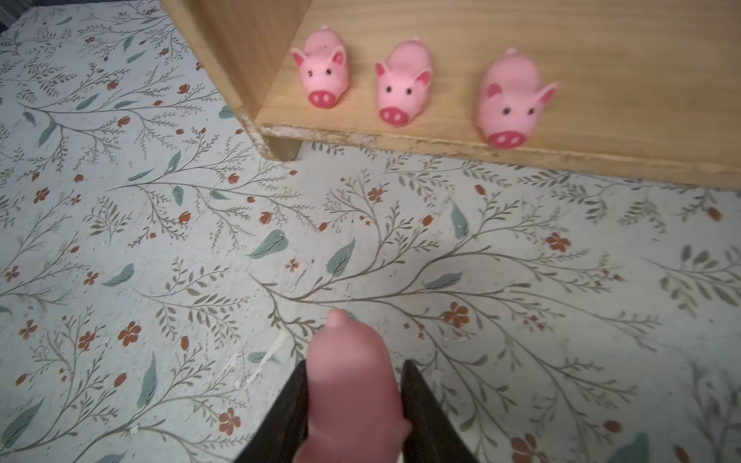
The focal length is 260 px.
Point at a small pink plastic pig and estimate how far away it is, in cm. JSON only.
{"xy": [513, 98], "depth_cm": 12.8}
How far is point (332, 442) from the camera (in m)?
0.072
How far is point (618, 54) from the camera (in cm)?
16.3
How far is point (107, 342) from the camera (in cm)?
19.9
